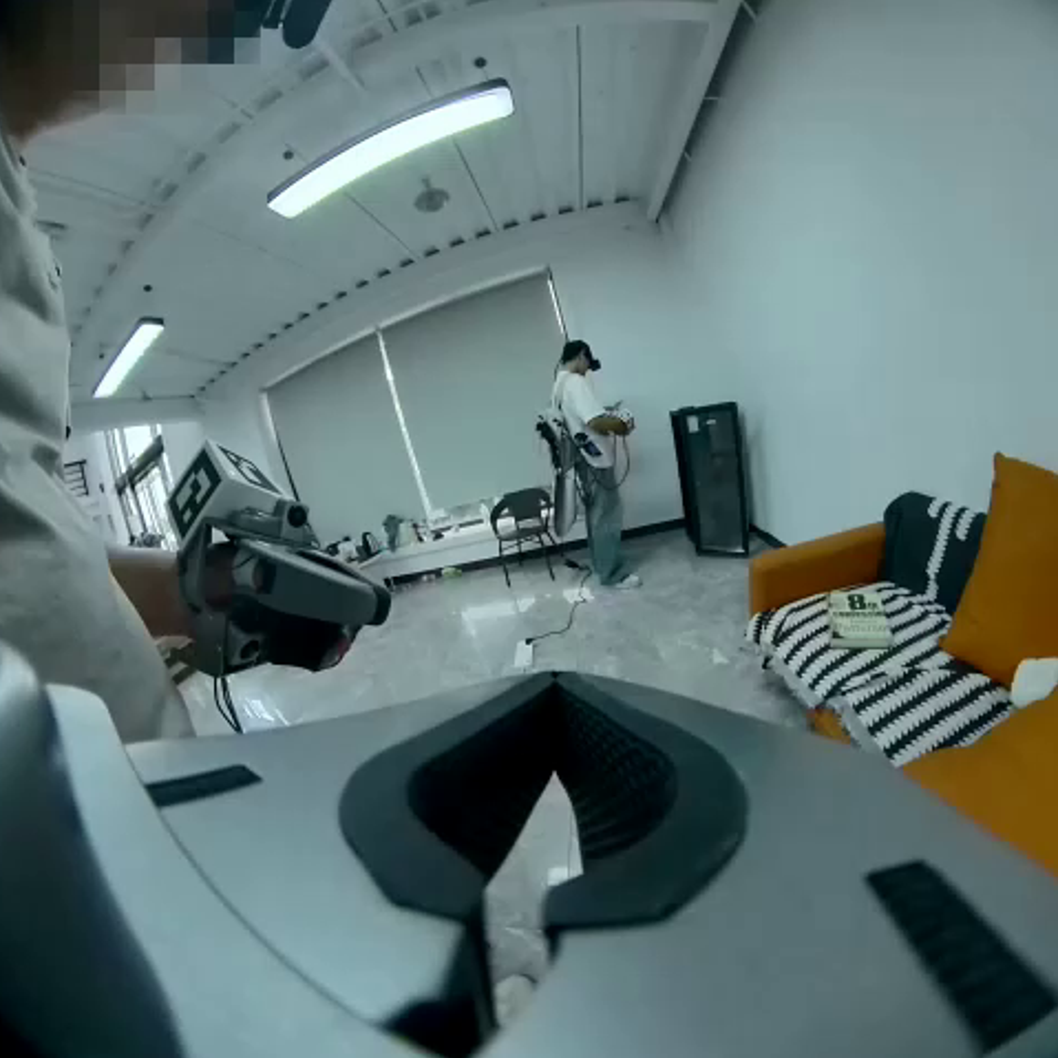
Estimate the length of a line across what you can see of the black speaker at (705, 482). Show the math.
Actual size ≈ 46.5 cm
Endpoints: (681, 486), (747, 476)
Size in the image = √((747 − 681)² + (486 − 476)²) = 67 px
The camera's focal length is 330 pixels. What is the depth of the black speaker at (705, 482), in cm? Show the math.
Distance from the camera = focal length × actual size ÷ size in the image = 330 × 46.5 ÷ 67 = 229.0 cm
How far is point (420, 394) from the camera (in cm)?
301.8
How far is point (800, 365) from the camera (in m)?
1.436
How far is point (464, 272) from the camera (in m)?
2.564
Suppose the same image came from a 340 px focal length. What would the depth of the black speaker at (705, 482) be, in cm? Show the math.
Distance from the camera = focal length × actual size ÷ size in the image = 340 × 46.5 ÷ 67 = 236.0 cm
